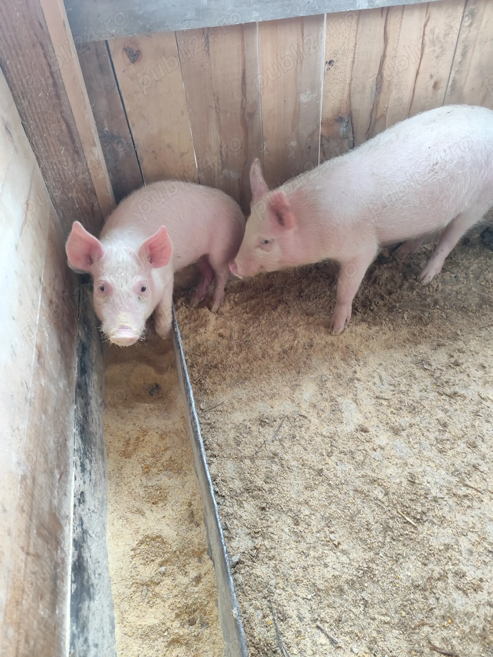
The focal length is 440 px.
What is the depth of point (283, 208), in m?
0.955
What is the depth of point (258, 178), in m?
1.022
